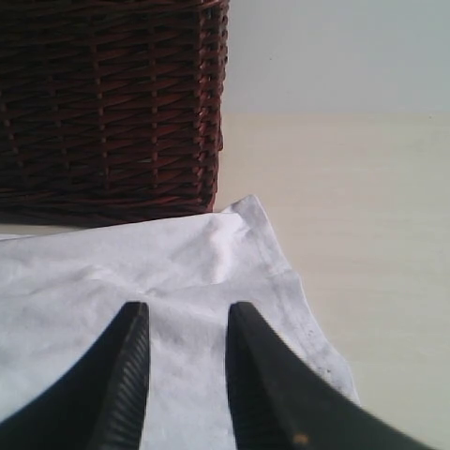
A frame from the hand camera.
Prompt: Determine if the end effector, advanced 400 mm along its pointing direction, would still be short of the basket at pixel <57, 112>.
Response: No

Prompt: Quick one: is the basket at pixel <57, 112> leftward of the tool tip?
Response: Yes

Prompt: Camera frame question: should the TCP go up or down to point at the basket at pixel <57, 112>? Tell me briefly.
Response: Should be up.

